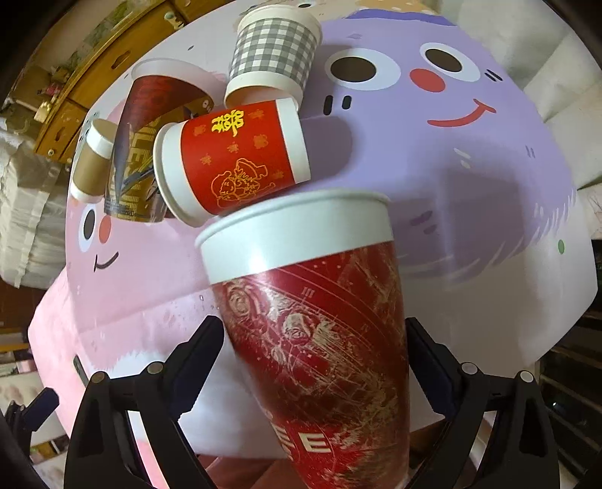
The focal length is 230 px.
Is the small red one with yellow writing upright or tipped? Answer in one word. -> Tipped
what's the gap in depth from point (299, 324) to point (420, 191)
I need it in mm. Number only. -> 99
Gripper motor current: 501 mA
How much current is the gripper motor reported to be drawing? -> The gripper motor is drawing 501 mA.
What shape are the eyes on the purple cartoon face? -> Round or oval
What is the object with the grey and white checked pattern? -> A paper cup
